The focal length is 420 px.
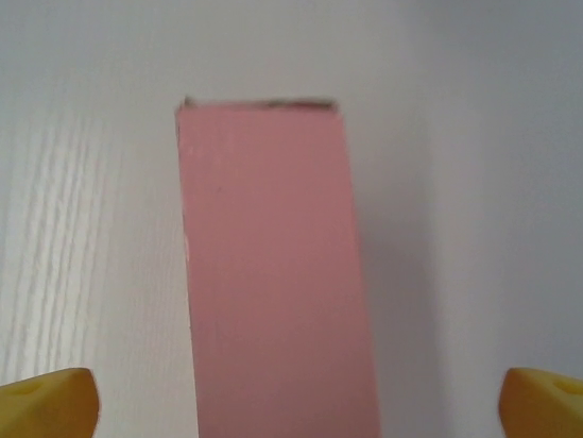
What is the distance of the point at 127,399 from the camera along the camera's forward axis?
170mm

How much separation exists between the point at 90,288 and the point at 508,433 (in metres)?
0.161

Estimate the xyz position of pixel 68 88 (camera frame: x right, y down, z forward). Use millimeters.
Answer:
(-102, -60, 192)

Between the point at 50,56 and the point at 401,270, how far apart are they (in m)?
0.192

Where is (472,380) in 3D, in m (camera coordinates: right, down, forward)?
(0.085, 0.075, 0.190)

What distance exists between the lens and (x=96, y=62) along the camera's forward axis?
19.5cm

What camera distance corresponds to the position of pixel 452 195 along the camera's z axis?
205 millimetres

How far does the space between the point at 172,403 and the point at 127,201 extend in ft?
0.291

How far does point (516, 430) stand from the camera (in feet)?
0.283

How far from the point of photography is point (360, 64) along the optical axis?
21.3 centimetres

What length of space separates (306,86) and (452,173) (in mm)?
85

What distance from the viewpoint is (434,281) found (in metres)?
0.197

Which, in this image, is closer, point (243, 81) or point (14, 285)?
point (14, 285)

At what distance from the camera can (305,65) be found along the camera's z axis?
8.25 inches

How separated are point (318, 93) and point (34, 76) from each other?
0.433ft

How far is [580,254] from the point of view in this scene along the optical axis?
20.5 cm

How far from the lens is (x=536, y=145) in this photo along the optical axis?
21.4 centimetres

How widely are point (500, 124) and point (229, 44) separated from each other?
0.474 ft

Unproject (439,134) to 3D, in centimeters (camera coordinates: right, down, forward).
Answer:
(7.5, -4.3, 21.0)

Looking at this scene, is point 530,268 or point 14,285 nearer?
point 14,285

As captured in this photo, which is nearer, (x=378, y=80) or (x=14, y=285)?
(x=14, y=285)
